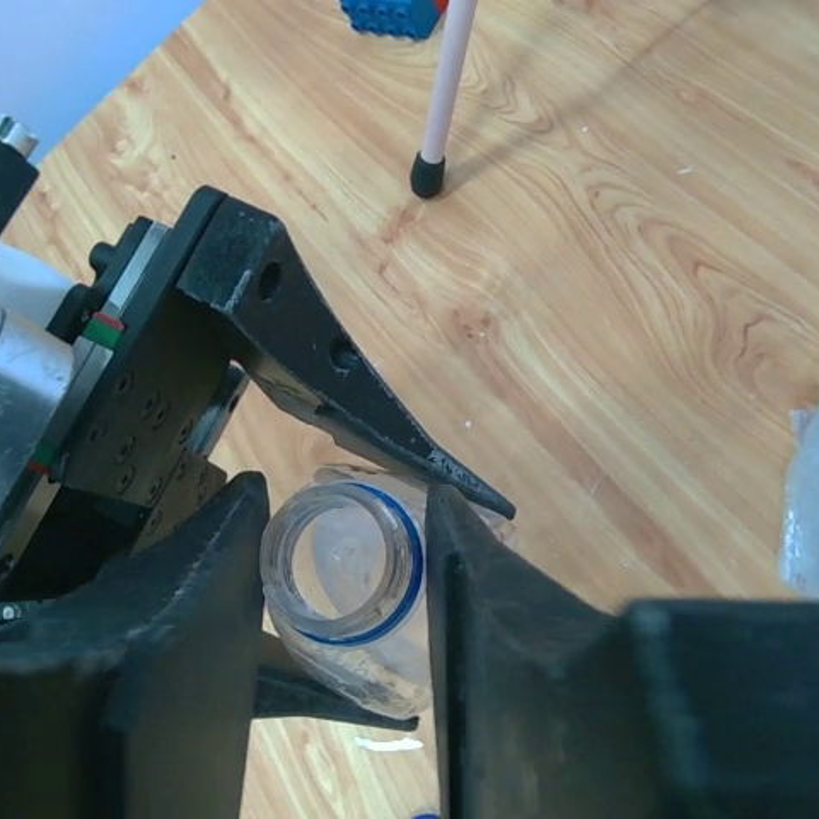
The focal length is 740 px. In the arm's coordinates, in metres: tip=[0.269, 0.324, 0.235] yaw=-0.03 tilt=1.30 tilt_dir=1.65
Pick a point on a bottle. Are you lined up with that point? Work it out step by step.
Bottle: at (345, 545)
Spot straight below the gripper: (347, 493)
Error right in the picture ≈ -0.001 m
Error up in the picture ≈ -0.010 m
Picture right, in the arm's axes = (cos(yaw), sin(yaw)) = (cos(-0.03), sin(-0.03)) = (1.000, -0.030)
Picture up, in the arm's axes = (-sin(yaw), cos(yaw)) = (0.030, 1.000)
Move = error right · picture right + error up · picture up = -0.001 · (1.000, -0.030) + (-0.010) · (0.030, 1.000) = (-0.001, -0.010) m
Goal = tip + move = (0.269, 0.324) + (-0.001, -0.010) = (0.268, 0.314) m
Distance to move = √((-0.001)² + (-0.010)²) = 0.010 m
Lined up (within 0.02 m)? 0.010 < 0.02, so yes
